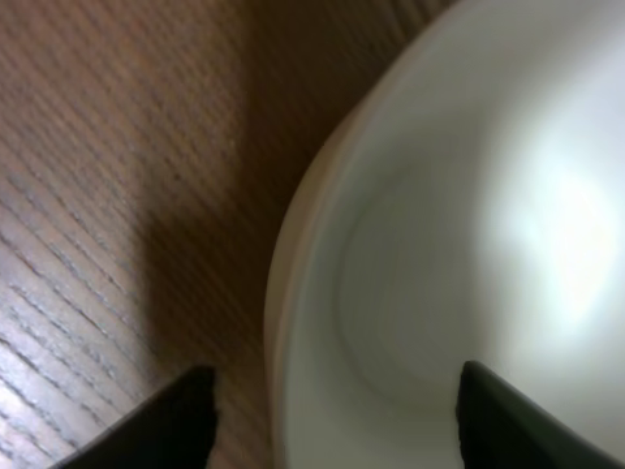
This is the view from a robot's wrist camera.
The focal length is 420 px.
**Question:** What's the depth to the surface at 255,80? No need to be exact.
**Answer:** approximately 122 millimeters

**Question:** In this picture, how far from the camera is the surface at 74,306? No need to be exact.
**Answer:** approximately 112 millimeters

**Question:** Could you estimate how far the surface at 12,370 is from the camera? No need to be exact.
**Answer:** approximately 108 millimeters

**Question:** Is the camera closer to the surface at 91,134 than to the surface at 367,330? True or false?
**Answer:** true

**Question:** Say whether the surface at 550,422 is located less than 100 millimeters from the camera that shot this. True or false?
**Answer:** true

